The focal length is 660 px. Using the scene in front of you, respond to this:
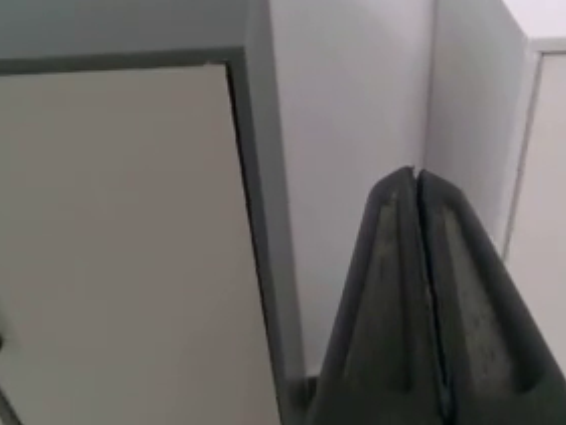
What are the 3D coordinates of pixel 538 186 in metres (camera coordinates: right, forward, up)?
(0.170, 0.420, 0.017)

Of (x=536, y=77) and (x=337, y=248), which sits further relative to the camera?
(x=337, y=248)

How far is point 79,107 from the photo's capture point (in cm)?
39.2

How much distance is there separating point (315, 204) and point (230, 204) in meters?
0.34

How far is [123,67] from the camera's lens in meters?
0.38

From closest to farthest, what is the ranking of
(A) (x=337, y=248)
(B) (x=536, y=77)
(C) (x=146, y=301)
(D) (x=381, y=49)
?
(B) (x=536, y=77) < (C) (x=146, y=301) < (D) (x=381, y=49) < (A) (x=337, y=248)

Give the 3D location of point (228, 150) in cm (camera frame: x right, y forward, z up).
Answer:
(-3.2, 41.0, 3.8)

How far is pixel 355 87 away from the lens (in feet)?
2.20

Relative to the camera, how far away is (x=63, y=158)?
1.360 ft

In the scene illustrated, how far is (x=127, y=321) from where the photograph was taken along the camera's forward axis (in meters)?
0.51

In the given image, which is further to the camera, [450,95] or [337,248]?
[337,248]

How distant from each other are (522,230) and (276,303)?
7.63 inches

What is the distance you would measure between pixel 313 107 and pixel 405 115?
0.323ft

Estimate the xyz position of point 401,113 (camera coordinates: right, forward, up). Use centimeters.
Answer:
(12.6, 68.8, 10.4)

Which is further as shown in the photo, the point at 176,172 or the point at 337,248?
the point at 337,248

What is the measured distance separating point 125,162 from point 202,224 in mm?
66

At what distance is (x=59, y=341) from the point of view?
1.715 feet

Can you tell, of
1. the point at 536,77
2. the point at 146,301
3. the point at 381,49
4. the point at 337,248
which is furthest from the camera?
the point at 337,248

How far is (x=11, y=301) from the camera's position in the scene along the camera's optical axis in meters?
0.49

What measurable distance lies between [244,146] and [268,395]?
10.13 inches

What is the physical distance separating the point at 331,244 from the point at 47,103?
1.541 ft

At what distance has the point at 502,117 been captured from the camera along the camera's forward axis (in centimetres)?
41.1

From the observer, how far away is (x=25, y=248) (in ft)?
1.51
